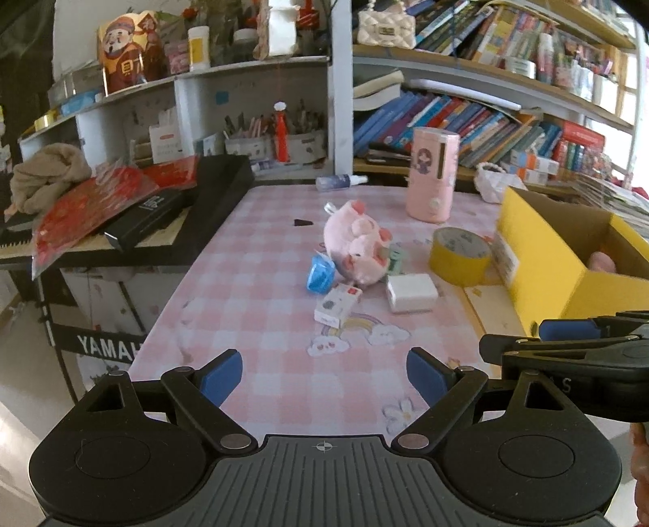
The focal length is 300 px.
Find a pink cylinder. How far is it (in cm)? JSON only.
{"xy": [436, 148], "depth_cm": 43.9}
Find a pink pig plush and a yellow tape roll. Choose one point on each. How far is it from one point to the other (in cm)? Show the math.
Pink pig plush: pixel (357, 244), depth ≈ 33.8 cm
Yellow tape roll: pixel (460, 255), depth ≈ 35.3 cm
Offset across the image ≈ 13.4 cm
Depth offset = 35.3 − 33.8 = 1.5 cm
Distance = √(offset across the image² + depth offset²) = √(13.4² + 1.5²) = 13.5 cm
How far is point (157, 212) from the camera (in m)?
0.466
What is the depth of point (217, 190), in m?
0.553
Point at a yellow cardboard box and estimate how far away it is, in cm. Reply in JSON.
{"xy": [546, 240], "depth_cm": 26.0}
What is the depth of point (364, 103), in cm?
60.8
